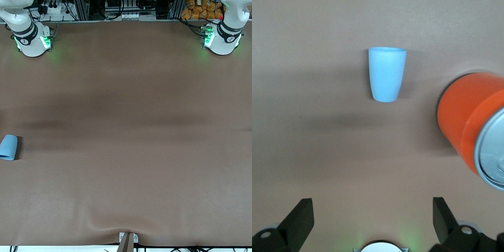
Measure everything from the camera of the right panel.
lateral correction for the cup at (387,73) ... Right.
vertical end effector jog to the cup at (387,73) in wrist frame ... Up: 13.6 centimetres.
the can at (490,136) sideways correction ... Right: 16.8 centimetres.
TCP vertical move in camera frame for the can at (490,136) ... Up.
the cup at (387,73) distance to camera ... 39.9 centimetres.
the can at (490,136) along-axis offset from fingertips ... 14.2 centimetres.
